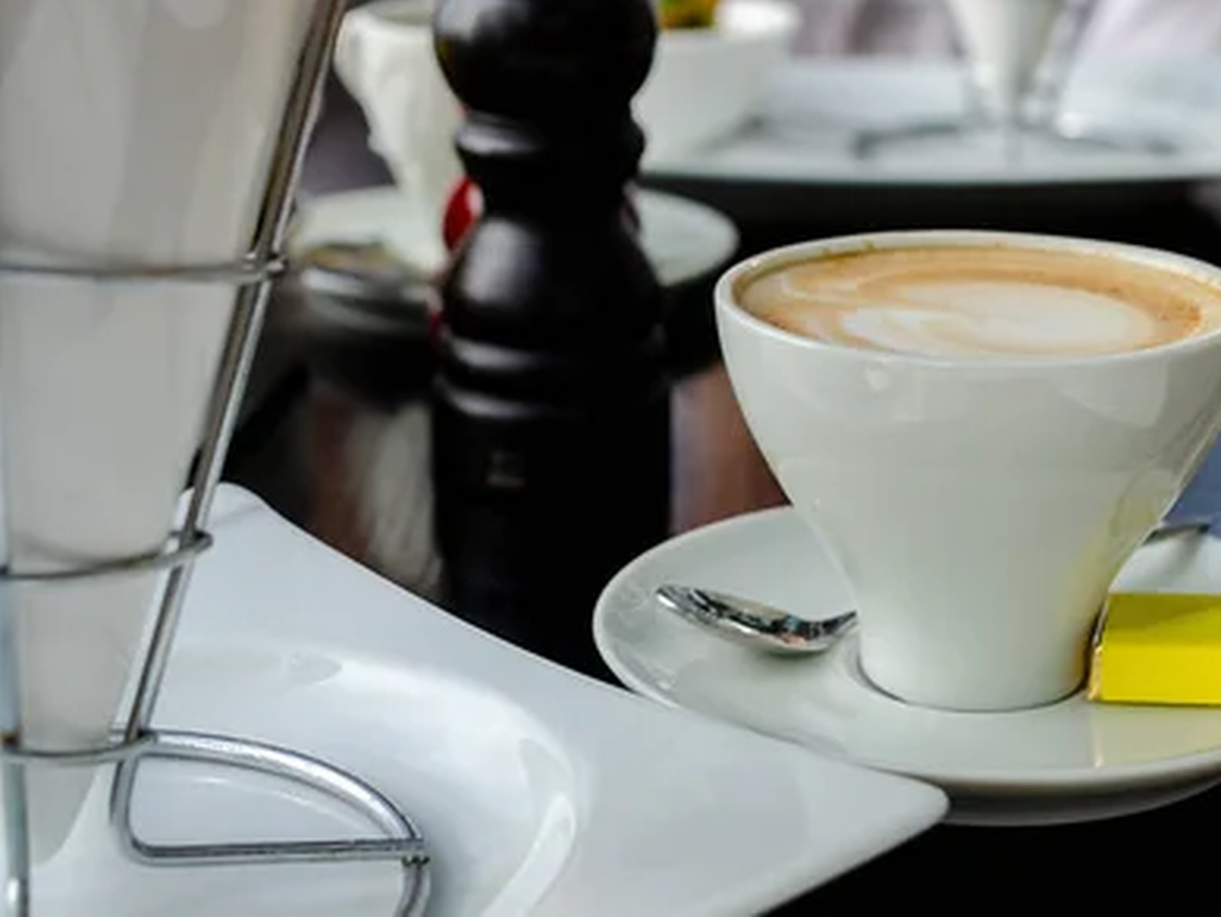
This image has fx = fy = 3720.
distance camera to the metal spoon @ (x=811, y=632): 739 mm
